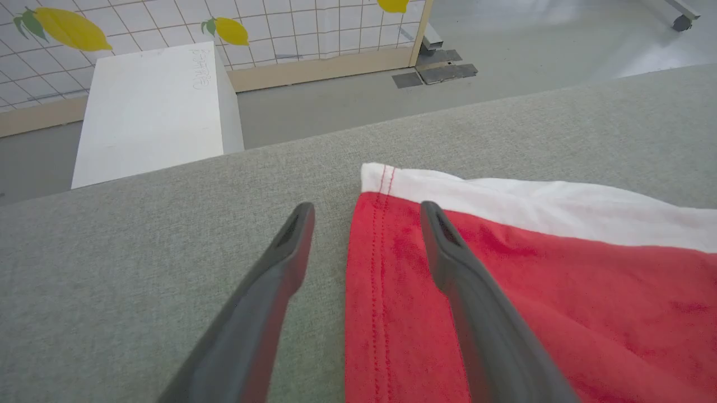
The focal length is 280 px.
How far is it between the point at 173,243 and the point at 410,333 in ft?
0.420

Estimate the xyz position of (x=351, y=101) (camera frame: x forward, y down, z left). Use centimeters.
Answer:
(67.9, -22.1, 1.6)

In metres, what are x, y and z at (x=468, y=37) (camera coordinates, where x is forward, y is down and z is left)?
(0.823, -0.467, -0.335)

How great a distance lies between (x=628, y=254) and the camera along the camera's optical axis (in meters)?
0.135

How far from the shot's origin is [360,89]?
2.286 feet

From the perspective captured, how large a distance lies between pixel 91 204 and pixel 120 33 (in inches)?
19.86

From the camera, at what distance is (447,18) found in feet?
2.823

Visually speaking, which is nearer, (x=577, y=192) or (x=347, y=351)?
(x=347, y=351)

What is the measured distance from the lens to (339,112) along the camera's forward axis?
2.172 ft

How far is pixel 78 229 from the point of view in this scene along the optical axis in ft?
0.479

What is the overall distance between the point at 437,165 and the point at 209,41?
1.867 ft

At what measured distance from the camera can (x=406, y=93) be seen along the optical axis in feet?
2.292

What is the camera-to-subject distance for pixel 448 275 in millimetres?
78

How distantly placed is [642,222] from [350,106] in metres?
0.597

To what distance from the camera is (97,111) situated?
1.453 feet

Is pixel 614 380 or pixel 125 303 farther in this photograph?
pixel 125 303

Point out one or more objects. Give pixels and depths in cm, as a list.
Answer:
- bare grey tabletop (140, 252): 13.9 cm
- double-stitched side hem (373, 291): 12.6 cm
